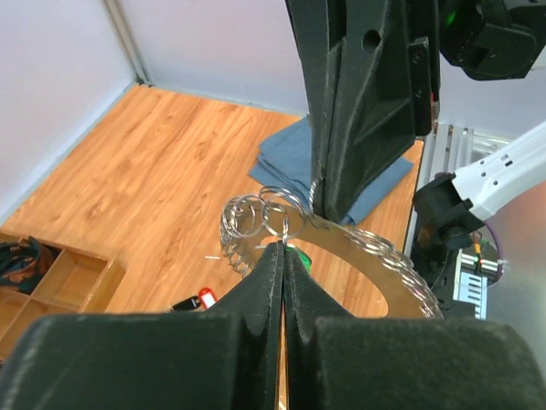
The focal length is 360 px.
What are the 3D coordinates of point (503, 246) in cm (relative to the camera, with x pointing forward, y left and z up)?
(56.9, -37.9, -6.8)

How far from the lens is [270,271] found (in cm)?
11.0

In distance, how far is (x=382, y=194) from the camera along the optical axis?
632 mm

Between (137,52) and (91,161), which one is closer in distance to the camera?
(91,161)

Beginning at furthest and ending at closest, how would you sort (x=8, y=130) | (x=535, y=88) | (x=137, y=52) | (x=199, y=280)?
(x=137, y=52) > (x=8, y=130) > (x=535, y=88) > (x=199, y=280)

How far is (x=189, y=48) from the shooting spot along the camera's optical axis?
833 mm

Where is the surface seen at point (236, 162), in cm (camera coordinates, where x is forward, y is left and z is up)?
(72.4, 7.3, 8.5)

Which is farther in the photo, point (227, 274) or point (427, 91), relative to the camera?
point (227, 274)

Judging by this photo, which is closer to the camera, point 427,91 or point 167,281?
point 427,91

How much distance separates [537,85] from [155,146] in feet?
2.46

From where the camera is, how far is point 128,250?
2.035 ft

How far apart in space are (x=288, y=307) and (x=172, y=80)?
954mm

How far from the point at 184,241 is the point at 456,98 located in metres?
0.59

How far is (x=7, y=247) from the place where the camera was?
562 millimetres

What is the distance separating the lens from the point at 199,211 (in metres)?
0.66

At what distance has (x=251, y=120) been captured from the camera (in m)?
0.80

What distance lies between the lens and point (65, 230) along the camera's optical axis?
2.155 ft

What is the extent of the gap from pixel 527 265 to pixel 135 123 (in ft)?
2.68

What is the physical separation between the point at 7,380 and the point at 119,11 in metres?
0.96

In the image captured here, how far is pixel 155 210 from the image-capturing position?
668 mm

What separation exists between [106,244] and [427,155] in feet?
2.05

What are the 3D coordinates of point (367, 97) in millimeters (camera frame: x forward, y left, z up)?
(161, -43, 49)

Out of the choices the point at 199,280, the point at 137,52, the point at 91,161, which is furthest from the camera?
the point at 137,52
